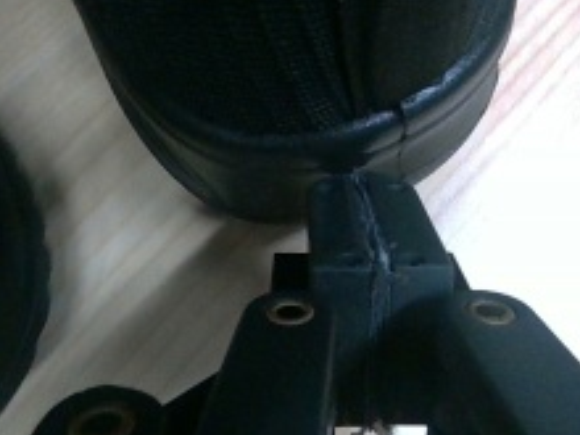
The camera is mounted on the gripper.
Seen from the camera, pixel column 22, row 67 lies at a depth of 14.4 centimeters.
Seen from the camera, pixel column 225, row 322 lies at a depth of 13.1 centimeters.
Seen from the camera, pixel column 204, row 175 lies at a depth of 11.6 centimeters.
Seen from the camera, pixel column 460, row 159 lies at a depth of 13.7 centimeters.
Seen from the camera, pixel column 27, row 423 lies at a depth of 12.8 centimeters.
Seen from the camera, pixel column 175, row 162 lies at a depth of 11.8 centimeters.
